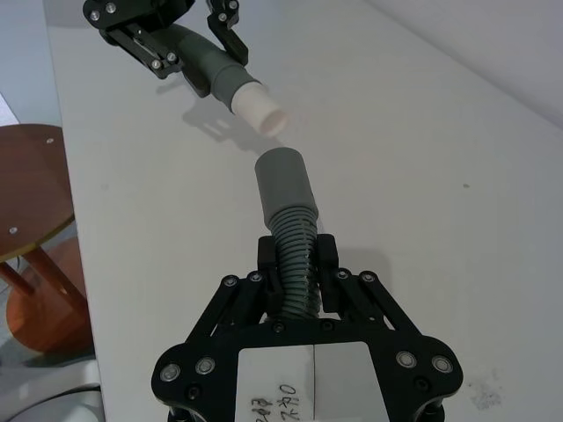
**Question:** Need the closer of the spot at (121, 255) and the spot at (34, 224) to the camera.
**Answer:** Out of the spot at (121, 255) and the spot at (34, 224), closest to the camera is the spot at (121, 255).

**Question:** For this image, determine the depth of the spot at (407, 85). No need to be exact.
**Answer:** The camera is separated from the spot at (407, 85) by 38 cm.

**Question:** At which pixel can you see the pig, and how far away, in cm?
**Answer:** This photo doesn't show any pig.

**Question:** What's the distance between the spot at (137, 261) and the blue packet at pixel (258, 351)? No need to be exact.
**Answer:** I don't see the blue packet anywhere in the frame.

